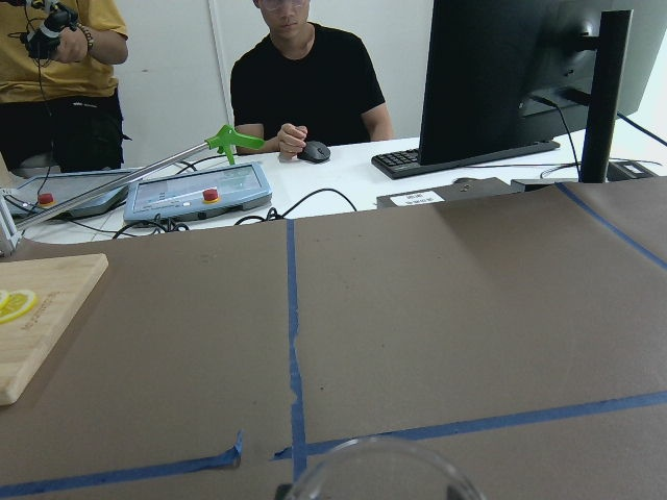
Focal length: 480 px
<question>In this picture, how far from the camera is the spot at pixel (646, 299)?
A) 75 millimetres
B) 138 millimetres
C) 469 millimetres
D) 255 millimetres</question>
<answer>C</answer>
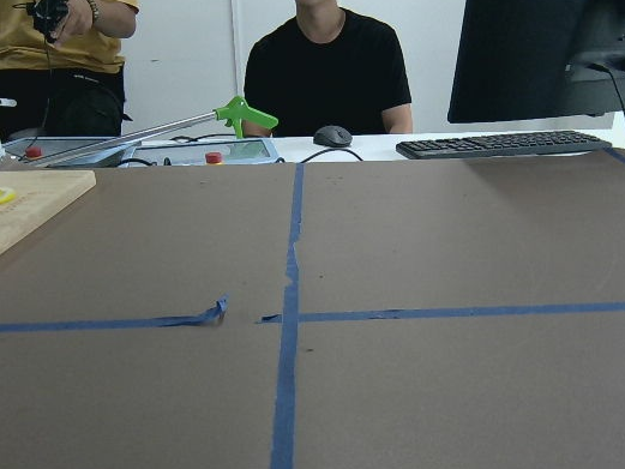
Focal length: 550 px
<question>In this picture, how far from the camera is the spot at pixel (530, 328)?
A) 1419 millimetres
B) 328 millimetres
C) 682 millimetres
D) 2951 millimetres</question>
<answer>B</answer>
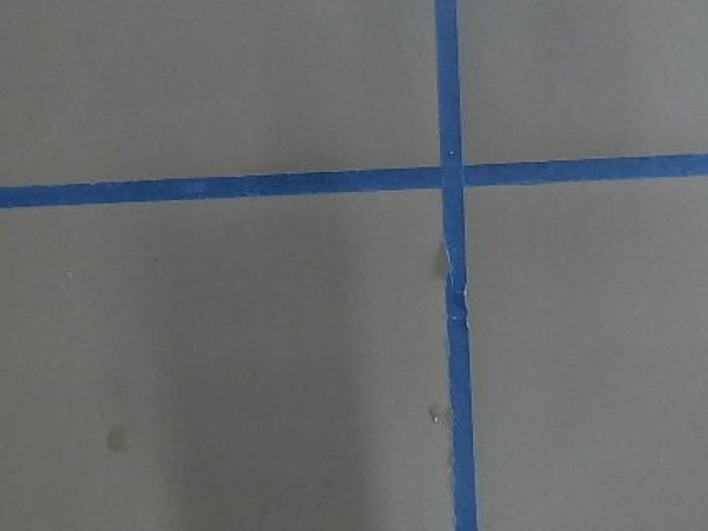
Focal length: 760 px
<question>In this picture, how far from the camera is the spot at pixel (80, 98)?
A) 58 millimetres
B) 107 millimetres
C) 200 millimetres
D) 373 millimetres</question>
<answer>D</answer>
